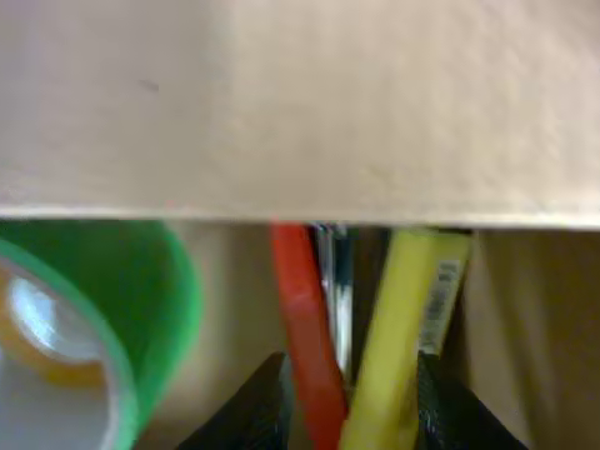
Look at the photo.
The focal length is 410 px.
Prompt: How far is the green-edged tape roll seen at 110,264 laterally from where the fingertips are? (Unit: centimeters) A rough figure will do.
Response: Left by 7 cm.

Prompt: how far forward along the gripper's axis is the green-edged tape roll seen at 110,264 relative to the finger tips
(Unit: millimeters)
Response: Around 25 mm.

